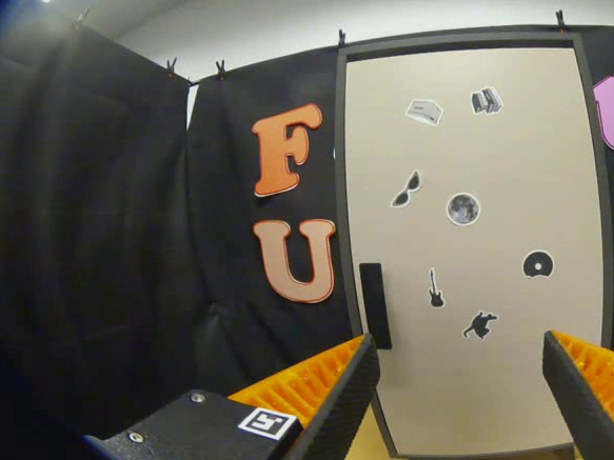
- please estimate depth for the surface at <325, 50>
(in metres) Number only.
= 1.12
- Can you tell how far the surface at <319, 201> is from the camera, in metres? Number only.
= 1.12
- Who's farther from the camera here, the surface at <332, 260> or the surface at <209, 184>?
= surface at <209, 184>
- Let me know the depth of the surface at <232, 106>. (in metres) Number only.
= 1.31
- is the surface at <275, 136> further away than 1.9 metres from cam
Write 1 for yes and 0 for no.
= 0
